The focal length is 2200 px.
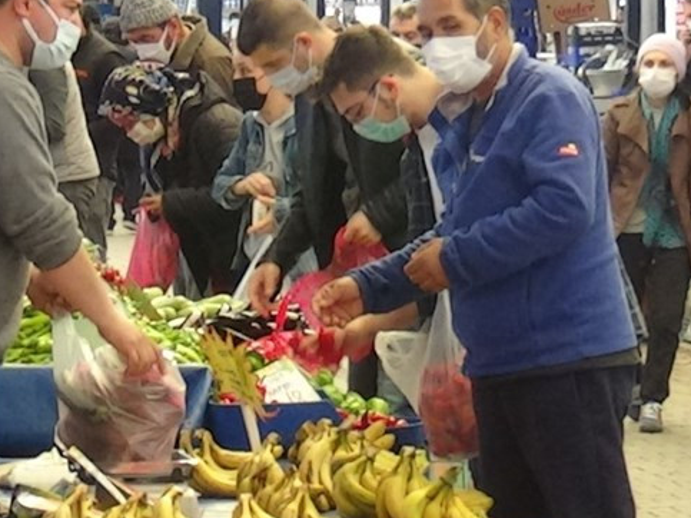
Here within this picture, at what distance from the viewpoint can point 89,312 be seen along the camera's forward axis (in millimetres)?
4683

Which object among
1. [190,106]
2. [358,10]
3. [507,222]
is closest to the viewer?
[507,222]

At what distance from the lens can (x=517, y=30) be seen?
1350 centimetres

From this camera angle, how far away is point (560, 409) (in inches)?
183

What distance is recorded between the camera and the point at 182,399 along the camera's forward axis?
5130 millimetres

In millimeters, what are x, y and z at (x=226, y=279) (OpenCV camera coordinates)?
(-443, 77, 8195)

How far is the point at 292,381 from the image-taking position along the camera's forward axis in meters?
5.63

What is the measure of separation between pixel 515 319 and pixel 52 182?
1.02 meters

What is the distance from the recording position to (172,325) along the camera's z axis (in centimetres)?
653

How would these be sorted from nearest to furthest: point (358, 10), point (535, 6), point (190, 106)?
point (190, 106), point (535, 6), point (358, 10)

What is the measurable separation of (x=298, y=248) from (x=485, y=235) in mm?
2364

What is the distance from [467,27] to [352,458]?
3.14 ft

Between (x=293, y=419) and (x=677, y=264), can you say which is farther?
(x=677, y=264)

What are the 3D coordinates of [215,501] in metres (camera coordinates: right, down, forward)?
(-0.29, 0.53, 4.82)

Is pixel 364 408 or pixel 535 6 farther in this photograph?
pixel 535 6

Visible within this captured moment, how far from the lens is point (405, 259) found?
16.4ft

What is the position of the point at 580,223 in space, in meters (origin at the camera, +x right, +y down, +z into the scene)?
(0.49, -0.07, 4.59)

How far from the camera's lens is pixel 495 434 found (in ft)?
16.0

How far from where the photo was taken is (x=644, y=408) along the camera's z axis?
10.3m

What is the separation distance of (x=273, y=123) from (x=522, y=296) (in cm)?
280

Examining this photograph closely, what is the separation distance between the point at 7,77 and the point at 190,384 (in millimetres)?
1466

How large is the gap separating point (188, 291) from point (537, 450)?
155 inches

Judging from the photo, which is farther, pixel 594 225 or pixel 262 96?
pixel 262 96
